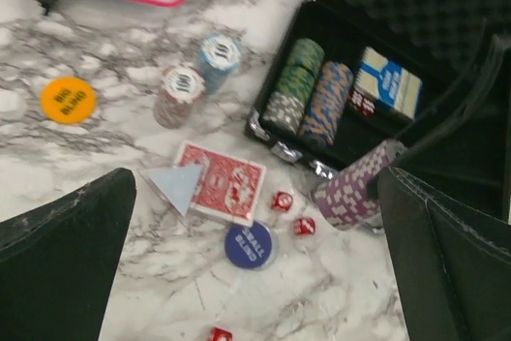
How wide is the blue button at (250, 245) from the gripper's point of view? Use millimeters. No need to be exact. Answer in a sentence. The real width of the blue button at (250, 245) is roughly 51 millimeters.
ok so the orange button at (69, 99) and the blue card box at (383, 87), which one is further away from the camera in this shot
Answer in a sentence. In this photo, of the orange button at (69, 99) and the blue card box at (383, 87), the more distant one is the blue card box.
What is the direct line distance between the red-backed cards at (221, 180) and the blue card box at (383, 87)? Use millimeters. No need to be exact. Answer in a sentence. The red-backed cards at (221, 180) and the blue card box at (383, 87) are 247 millimeters apart.
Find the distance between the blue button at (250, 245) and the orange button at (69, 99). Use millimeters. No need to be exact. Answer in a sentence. The blue button at (250, 245) and the orange button at (69, 99) sit about 227 millimeters from each other.
